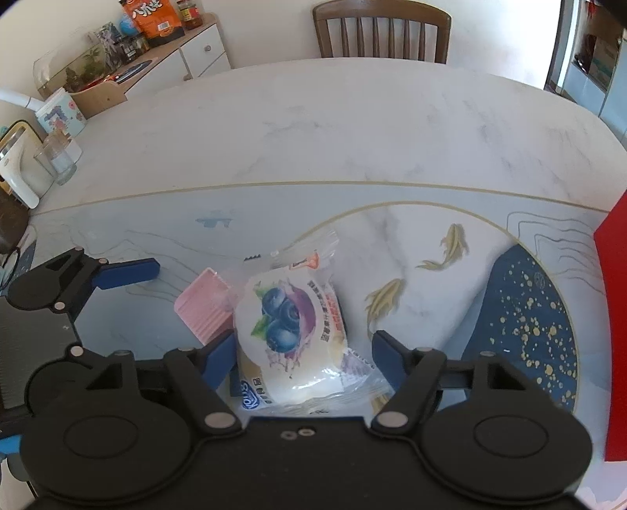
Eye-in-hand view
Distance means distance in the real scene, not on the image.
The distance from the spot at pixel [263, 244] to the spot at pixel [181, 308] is 77 mm.
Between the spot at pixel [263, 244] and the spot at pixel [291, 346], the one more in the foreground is the spot at pixel [291, 346].
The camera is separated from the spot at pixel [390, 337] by 124 mm.
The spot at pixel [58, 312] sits 123 mm from the camera.
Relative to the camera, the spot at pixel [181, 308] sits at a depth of 193 mm.
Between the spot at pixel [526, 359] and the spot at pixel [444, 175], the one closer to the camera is the spot at pixel [526, 359].
